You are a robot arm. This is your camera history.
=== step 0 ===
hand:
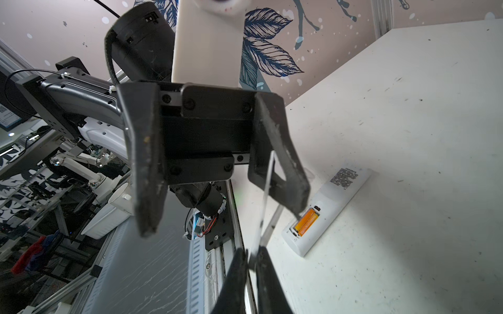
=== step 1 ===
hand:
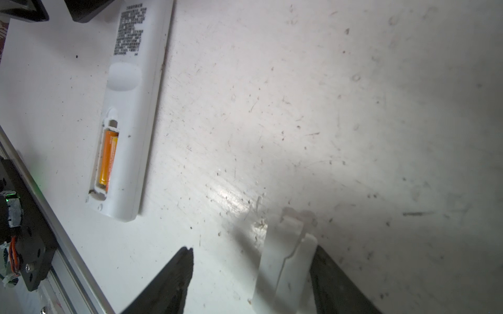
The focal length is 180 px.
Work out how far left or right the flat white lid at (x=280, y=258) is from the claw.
Right by 0.7 in

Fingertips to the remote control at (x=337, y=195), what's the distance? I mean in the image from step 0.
Approx. 9.7 in

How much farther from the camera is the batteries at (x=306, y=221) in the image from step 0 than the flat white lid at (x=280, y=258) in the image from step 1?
7.4 in

